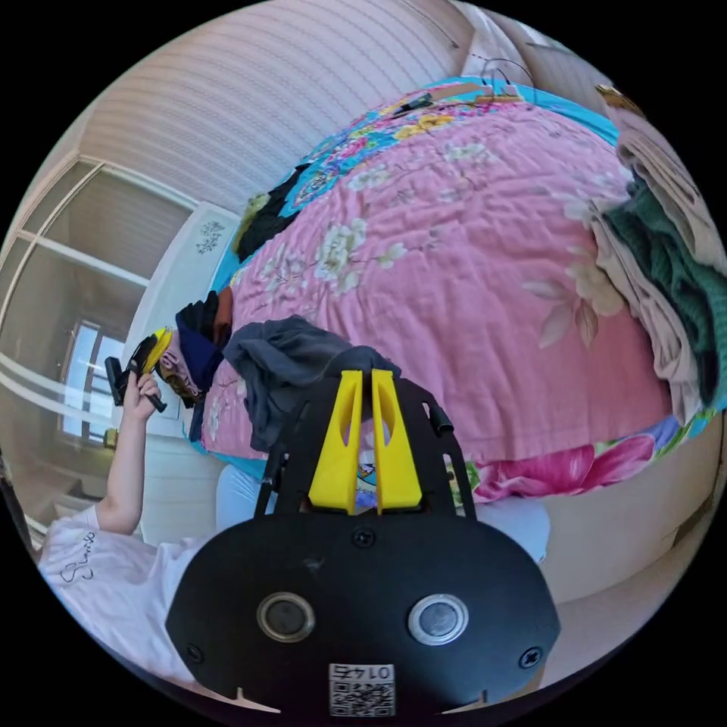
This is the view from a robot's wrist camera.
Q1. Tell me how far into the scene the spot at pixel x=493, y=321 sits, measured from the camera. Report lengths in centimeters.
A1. 19.1 centimeters

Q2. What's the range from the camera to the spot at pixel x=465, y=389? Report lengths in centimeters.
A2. 20.1 centimeters

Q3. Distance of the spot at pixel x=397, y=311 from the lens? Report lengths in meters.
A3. 0.266 meters

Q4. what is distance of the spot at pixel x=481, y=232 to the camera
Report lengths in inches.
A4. 8.4 inches

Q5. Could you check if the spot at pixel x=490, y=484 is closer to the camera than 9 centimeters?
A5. no

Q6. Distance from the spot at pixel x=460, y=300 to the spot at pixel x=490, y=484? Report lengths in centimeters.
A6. 20.1 centimeters

